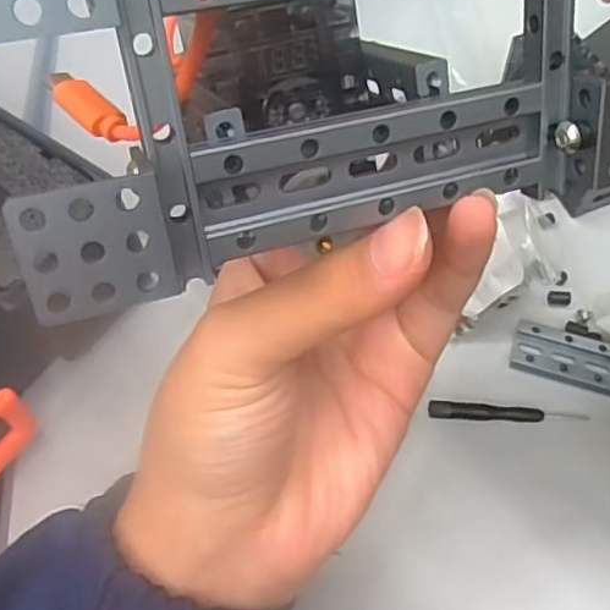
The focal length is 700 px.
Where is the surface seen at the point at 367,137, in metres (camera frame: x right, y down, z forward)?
(0.013, -0.035, 0.145)

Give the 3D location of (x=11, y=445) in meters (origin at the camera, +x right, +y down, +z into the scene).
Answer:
(-0.124, 0.059, 0.305)

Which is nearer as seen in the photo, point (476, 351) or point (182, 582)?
point (182, 582)

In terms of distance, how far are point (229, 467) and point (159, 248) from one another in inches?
2.69

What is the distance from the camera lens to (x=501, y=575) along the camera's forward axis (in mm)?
300

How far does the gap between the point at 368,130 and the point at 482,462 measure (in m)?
0.214

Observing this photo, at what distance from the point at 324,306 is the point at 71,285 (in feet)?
0.178

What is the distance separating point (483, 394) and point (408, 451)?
4.6 centimetres

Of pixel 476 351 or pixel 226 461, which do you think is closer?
pixel 226 461

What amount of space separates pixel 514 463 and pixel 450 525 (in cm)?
4.0

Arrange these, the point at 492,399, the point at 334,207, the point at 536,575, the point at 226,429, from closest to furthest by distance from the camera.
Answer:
the point at 334,207 → the point at 226,429 → the point at 536,575 → the point at 492,399

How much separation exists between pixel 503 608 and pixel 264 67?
0.794 feet

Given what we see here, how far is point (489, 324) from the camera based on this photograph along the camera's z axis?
0.348 meters

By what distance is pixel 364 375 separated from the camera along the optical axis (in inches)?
7.80

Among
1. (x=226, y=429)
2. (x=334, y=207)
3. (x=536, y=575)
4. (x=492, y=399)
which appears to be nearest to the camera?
(x=334, y=207)

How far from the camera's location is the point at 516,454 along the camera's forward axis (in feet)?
1.044

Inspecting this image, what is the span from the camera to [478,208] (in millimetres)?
154

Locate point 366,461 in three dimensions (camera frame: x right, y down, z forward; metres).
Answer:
(0.017, 0.043, 0.194)

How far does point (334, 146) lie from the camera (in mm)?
144

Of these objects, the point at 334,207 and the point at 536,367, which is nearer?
the point at 334,207

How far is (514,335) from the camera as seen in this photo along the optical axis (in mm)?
343

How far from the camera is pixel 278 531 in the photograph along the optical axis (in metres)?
0.187

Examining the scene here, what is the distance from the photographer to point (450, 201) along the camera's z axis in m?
0.157
